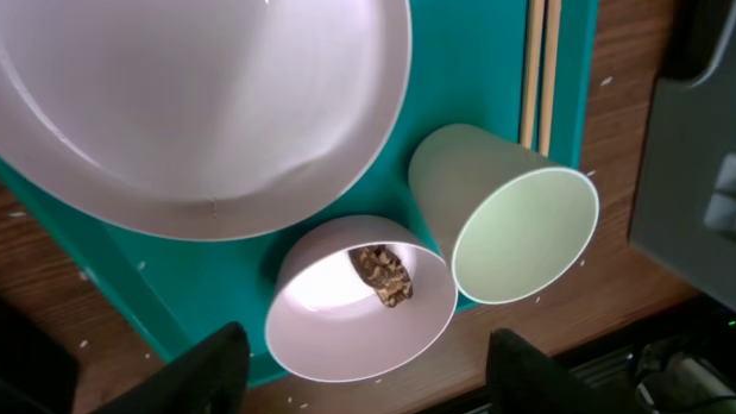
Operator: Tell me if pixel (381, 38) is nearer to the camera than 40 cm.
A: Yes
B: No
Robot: A
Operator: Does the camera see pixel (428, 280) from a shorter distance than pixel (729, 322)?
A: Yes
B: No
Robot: A
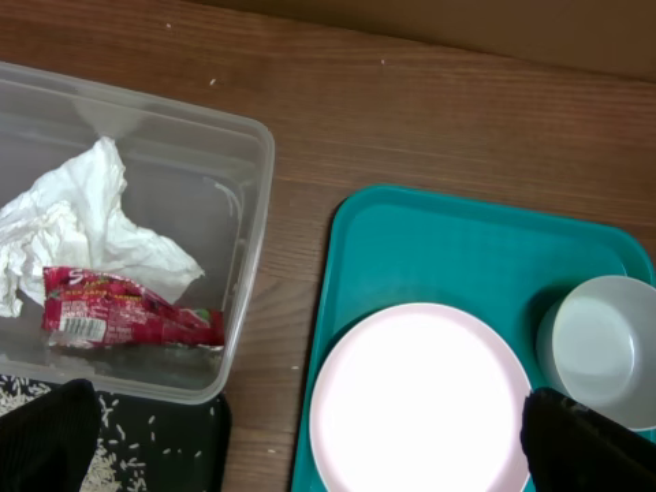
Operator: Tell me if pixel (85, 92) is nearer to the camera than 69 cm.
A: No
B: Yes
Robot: B
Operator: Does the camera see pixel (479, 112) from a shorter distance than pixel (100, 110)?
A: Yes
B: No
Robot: B
